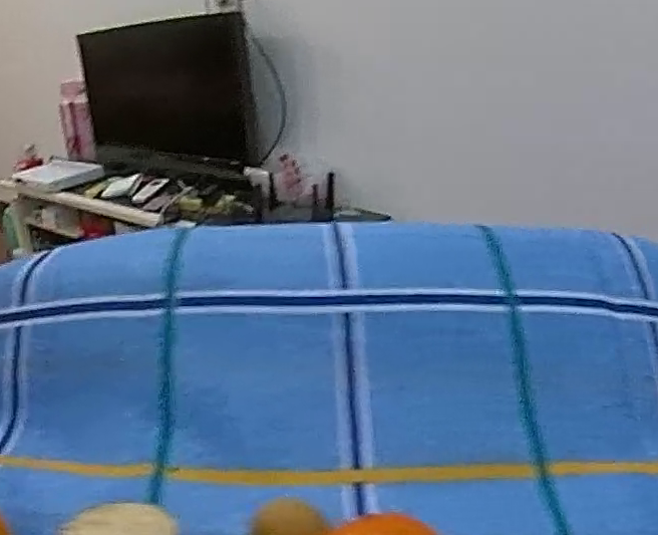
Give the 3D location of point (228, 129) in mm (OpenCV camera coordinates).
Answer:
(-271, -396, 1711)

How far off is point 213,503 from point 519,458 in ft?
0.414

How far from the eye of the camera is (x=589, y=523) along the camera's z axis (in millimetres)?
208

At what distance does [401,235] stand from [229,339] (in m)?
0.102

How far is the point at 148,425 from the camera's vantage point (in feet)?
0.804

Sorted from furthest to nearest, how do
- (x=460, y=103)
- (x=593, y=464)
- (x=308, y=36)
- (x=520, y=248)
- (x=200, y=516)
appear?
(x=308, y=36) > (x=460, y=103) > (x=520, y=248) > (x=593, y=464) > (x=200, y=516)

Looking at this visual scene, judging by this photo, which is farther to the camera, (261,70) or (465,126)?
(261,70)

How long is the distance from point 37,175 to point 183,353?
2.098 m

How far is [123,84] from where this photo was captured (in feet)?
6.271

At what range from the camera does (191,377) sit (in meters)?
0.255

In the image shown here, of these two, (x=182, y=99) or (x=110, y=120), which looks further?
(x=110, y=120)

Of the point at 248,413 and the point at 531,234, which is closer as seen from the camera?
the point at 248,413

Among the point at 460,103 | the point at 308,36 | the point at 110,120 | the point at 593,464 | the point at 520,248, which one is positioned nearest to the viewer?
the point at 593,464

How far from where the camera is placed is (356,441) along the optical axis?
241 millimetres

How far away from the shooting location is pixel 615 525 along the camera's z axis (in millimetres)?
207

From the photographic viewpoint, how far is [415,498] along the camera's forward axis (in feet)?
0.726

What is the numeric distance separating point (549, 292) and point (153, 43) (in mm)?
1754

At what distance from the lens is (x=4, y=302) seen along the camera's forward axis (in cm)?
27.7

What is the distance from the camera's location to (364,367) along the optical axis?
0.261m

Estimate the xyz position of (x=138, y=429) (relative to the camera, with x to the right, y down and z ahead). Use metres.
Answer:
(-0.080, 0.068, 0.244)

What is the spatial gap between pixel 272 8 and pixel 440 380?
1.606m

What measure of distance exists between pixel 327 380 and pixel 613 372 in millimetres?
137

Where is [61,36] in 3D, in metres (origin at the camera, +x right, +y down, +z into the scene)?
(-1.054, -1.027, 2.306)
